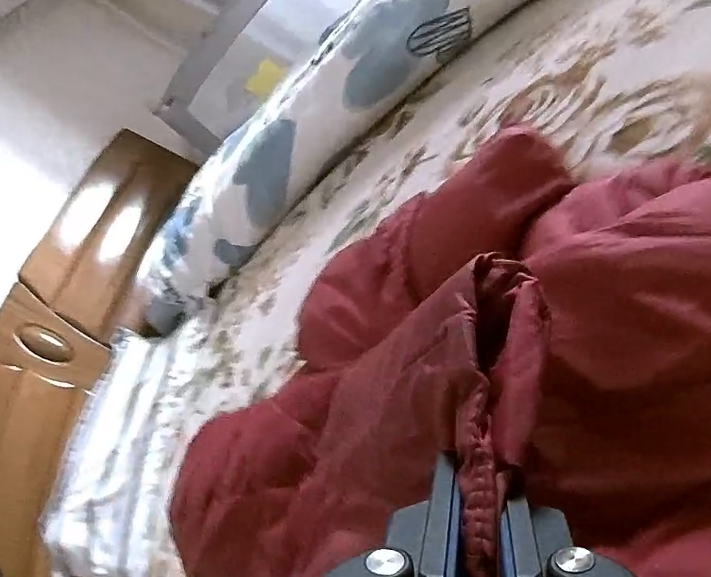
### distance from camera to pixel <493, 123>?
45.2 centimeters.

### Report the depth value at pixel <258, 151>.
90.4 centimeters.

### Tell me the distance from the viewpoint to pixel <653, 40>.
31.3 centimeters.

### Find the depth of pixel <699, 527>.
10.4 centimeters.

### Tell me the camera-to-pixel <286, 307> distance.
67.5 centimeters.

